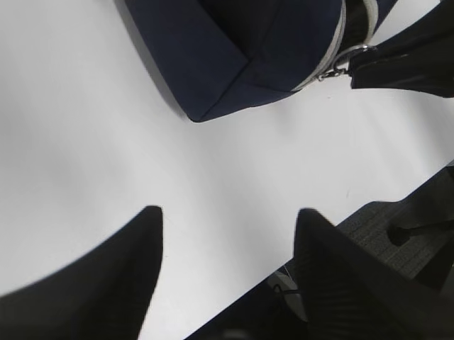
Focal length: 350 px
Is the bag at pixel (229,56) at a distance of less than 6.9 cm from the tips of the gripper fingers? no
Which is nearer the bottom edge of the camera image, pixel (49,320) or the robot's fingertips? pixel (49,320)
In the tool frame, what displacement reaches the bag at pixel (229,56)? 0.1 cm left; 5.1 cm up; 15.9 cm forward
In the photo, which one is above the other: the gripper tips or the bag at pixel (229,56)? the bag at pixel (229,56)
